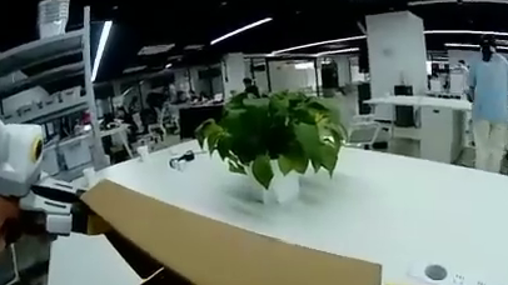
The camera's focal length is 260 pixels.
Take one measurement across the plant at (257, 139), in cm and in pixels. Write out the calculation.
Physical size ~ 37.7 cm
Edge pixels: (199, 142), (344, 137)
Size in the image = sqrt((344 - 199)**2 + (142 - 137)**2) = 145 px
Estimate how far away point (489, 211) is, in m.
0.51
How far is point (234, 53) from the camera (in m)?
5.59
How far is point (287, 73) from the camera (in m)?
5.56
